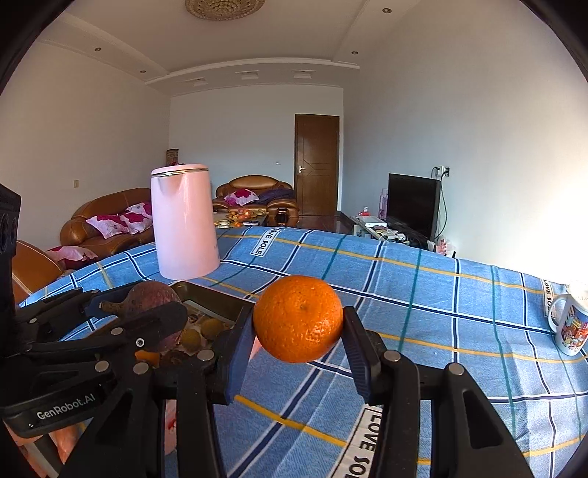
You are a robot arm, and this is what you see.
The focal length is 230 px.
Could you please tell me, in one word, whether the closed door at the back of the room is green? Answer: Brown.
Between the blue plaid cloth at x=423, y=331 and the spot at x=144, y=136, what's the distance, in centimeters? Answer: 439
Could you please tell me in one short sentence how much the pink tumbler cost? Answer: I'm sorry, but the photo can't show its price.
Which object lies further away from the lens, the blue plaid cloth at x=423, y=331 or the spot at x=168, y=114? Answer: spot at x=168, y=114
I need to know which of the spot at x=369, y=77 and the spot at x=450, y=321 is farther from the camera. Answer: spot at x=369, y=77
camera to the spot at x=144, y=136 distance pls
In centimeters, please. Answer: 288
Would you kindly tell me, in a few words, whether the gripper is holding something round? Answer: Yes, it is.
